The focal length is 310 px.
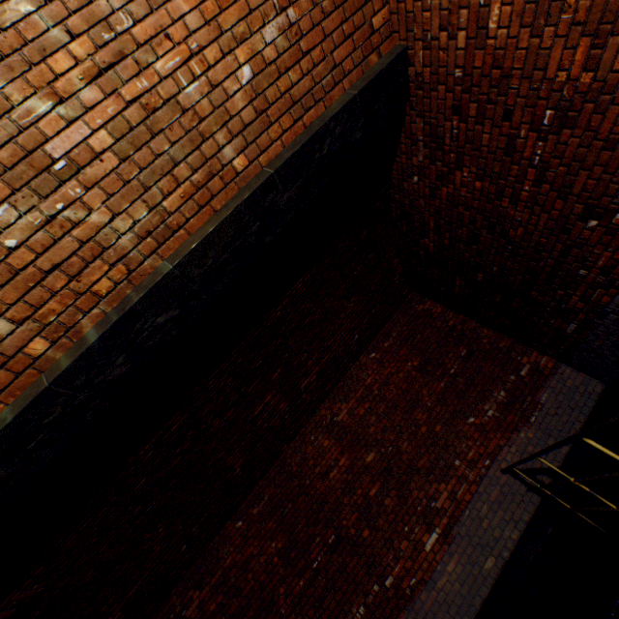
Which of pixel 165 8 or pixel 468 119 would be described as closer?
pixel 165 8

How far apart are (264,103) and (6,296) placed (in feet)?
8.17

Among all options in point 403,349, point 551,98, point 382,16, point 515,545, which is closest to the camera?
point 551,98

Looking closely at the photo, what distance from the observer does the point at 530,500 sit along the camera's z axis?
4.84m

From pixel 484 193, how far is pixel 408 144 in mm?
1207

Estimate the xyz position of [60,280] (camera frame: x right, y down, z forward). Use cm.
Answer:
(-183, -21, 227)

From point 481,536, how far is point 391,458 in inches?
65.2

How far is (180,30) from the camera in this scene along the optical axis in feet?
7.25

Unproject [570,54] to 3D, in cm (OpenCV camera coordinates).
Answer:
(214, -209, 254)

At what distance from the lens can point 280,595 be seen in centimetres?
518

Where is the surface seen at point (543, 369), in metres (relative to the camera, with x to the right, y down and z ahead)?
(4.30, 1.11, 5.70)

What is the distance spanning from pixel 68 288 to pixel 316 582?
5789 mm

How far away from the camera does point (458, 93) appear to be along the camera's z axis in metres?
3.33

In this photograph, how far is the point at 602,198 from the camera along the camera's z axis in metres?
3.17

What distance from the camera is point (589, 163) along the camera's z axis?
3018mm

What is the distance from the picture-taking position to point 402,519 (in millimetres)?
5203

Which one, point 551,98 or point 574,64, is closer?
point 574,64

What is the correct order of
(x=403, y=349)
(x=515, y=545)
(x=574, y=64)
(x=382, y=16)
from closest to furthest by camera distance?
(x=574, y=64)
(x=382, y=16)
(x=515, y=545)
(x=403, y=349)

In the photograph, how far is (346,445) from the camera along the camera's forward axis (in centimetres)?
607

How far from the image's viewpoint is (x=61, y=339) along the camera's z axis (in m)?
2.39

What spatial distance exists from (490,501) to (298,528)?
3297mm

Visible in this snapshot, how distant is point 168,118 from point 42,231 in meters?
1.21

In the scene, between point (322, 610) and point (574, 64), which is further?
point (322, 610)
